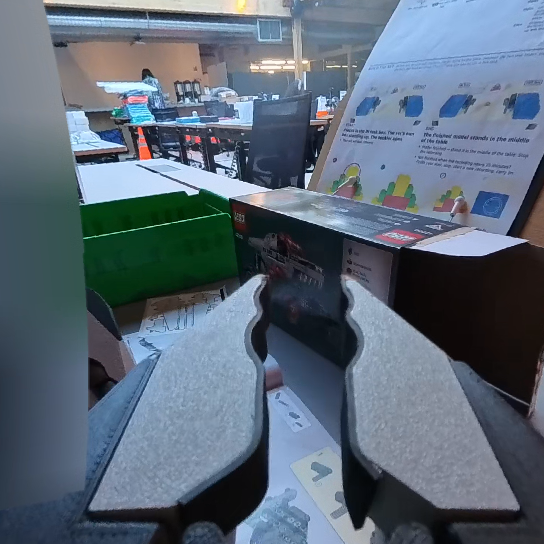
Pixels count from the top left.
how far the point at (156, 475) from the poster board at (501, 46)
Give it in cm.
Approx. 52 centimeters.

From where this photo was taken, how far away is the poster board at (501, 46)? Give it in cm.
Approx. 43 centimeters.

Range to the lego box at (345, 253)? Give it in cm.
Approx. 35 centimeters.

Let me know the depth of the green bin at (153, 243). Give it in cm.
Approx. 56 centimeters.

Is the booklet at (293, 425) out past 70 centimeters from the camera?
Nope.

